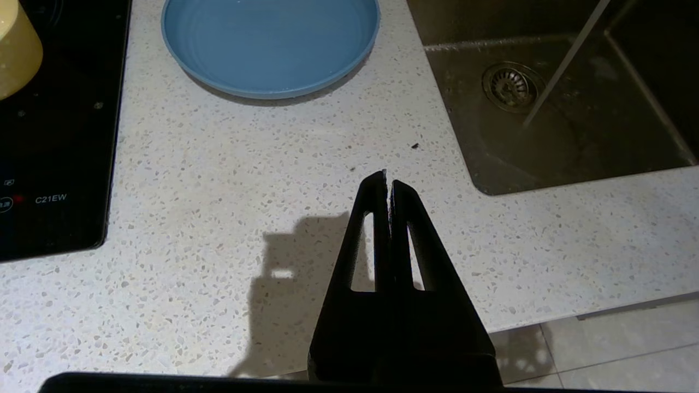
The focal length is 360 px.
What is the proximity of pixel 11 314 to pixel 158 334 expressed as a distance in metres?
0.100

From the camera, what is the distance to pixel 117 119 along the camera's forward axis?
11.88 inches

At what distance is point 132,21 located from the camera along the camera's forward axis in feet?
1.143

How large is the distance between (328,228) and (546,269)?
0.165 meters

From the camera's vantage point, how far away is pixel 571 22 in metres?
0.653

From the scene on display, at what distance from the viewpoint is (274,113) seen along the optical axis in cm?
31.3

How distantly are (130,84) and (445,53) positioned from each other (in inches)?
20.31

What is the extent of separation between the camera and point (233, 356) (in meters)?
0.230

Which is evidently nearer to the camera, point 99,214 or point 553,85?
point 99,214

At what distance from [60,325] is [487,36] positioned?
0.715 meters

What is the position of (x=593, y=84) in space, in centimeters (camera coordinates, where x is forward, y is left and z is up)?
(62.5, -43.0, 20.3)

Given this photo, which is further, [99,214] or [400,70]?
[400,70]

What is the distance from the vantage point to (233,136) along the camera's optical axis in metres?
0.301

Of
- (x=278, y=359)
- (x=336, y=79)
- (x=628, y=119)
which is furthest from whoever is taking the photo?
(x=628, y=119)

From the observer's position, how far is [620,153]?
1.841ft

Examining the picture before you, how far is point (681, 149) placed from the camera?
0.572 m

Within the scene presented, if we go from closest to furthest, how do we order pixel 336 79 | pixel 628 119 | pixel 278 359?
pixel 278 359 → pixel 336 79 → pixel 628 119

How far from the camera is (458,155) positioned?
0.302m

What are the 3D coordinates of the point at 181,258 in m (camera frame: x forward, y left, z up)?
(0.256, 0.123, -0.043)

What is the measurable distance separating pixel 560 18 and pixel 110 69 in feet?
2.340

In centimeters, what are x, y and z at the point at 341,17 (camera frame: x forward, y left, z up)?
(36.1, 1.0, 18.6)

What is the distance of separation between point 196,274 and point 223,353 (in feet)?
0.191

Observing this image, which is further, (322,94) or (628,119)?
(628,119)
